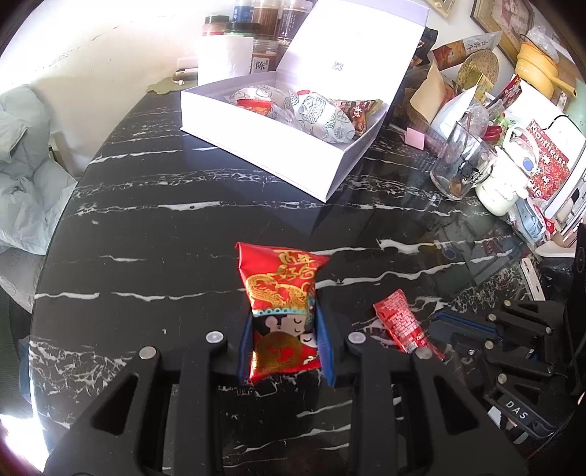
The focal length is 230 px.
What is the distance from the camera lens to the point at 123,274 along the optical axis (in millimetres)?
137

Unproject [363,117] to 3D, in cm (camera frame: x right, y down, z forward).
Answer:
(11.8, -17.9, 29.5)

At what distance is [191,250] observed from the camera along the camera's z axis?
0.531 feet

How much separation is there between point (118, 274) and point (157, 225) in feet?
0.180

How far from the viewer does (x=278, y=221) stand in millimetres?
196

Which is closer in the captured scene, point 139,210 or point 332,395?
point 332,395

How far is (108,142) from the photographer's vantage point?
23.3 cm

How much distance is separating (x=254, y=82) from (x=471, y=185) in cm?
39.9

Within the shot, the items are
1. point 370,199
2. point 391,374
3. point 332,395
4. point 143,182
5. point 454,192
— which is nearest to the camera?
point 391,374

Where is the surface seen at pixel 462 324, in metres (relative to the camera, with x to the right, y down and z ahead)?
(0.117, 0.060, 0.107)

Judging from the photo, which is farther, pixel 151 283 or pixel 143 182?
pixel 143 182

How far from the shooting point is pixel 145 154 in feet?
0.736

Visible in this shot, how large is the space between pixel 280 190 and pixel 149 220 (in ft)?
0.422

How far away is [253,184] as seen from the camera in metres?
0.219

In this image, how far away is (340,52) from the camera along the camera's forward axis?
29.8 centimetres

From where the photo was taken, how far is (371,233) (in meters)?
0.207

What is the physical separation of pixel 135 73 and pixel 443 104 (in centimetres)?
82.7
